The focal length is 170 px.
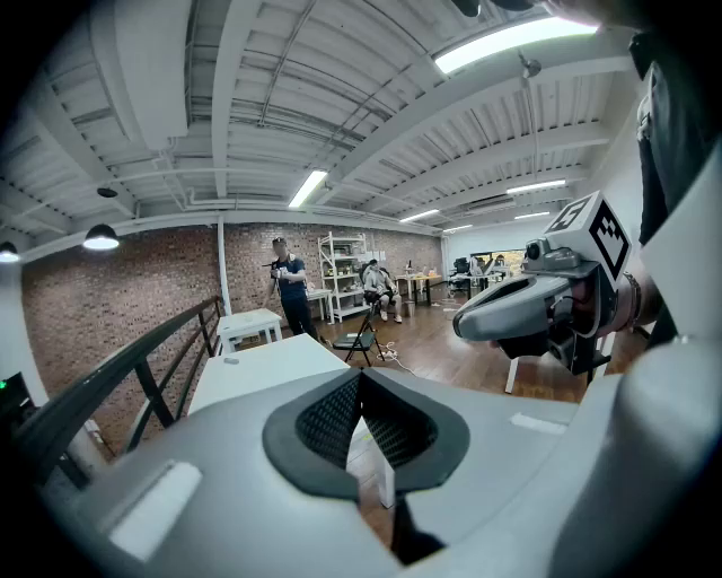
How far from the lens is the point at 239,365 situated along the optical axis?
0.693 metres

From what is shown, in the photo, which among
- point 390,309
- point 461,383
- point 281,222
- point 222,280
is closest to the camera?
point 461,383

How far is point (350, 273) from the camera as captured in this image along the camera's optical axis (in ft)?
13.091

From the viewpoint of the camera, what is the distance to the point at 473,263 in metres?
3.707

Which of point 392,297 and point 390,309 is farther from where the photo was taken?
point 390,309

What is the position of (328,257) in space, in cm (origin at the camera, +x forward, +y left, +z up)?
(402.4, 79.8, 71.1)

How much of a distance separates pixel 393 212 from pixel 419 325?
13.413ft

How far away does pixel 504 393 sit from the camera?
107.7cm

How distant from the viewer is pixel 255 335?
2.886 m

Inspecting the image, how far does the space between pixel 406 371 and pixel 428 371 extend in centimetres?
23.2

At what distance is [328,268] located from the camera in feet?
13.736

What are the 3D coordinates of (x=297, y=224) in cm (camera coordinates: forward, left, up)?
(370.1, 150.9, 148.0)

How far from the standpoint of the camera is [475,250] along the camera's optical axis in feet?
17.393

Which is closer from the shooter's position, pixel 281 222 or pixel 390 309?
pixel 281 222

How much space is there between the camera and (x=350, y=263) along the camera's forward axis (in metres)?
4.410

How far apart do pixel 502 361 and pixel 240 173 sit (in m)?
4.589

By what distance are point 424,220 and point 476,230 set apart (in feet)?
6.198

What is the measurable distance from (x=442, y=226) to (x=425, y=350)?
17.629 feet

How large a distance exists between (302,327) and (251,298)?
5.615 feet

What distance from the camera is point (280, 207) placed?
3.041 m

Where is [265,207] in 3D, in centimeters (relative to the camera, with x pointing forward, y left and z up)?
(288.5, 187.5, 156.7)

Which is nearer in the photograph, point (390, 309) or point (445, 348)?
point (445, 348)

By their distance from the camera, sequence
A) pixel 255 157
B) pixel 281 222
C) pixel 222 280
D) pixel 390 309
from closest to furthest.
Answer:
1. pixel 255 157
2. pixel 222 280
3. pixel 281 222
4. pixel 390 309
